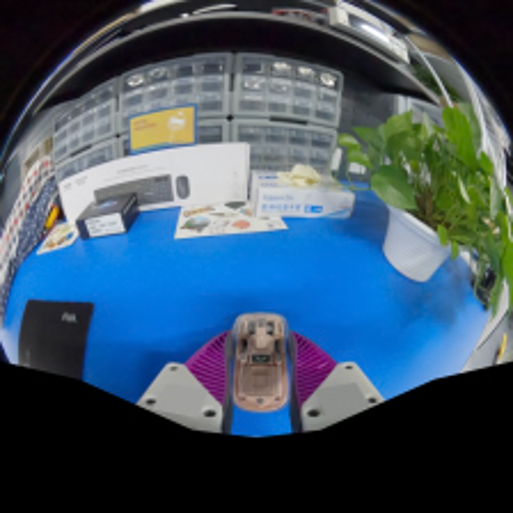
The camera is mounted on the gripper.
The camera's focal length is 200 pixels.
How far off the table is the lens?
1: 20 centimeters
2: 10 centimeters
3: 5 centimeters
1

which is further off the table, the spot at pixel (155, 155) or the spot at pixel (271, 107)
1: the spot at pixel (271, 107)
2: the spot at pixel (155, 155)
1

